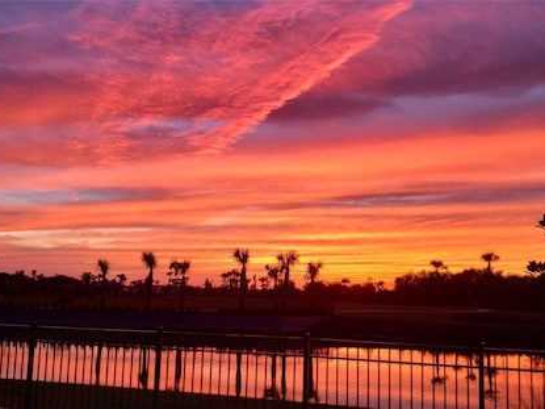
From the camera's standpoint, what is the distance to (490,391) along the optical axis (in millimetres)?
27585

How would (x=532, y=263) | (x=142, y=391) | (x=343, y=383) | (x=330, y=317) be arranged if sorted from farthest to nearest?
(x=330, y=317) > (x=343, y=383) > (x=142, y=391) > (x=532, y=263)

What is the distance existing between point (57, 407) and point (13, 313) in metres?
60.6

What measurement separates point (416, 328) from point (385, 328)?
3.01 meters

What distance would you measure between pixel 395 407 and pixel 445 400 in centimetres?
323

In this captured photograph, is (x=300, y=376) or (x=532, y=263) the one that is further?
(x=300, y=376)

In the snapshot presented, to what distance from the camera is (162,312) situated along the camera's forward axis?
69.5m

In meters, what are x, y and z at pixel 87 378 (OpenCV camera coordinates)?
(-7.94, 7.43, 30.38)

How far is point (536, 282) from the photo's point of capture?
15701 mm

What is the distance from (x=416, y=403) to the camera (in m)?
24.6

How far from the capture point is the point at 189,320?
218 ft

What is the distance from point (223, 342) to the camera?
54596mm

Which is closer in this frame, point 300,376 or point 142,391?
point 142,391

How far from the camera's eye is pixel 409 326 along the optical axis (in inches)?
2707

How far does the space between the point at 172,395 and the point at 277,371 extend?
18.7 meters

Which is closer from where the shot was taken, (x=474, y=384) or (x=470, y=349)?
(x=470, y=349)

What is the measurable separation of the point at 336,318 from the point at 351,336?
9391 millimetres

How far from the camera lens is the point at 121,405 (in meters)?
15.9

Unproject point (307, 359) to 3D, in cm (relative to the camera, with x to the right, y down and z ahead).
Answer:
(73, 318, 1451)

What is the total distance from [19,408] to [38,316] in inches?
2273

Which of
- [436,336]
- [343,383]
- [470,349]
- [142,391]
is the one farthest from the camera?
[436,336]

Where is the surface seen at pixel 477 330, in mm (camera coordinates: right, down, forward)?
(19400, 11939, 66776)

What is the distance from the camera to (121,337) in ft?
156
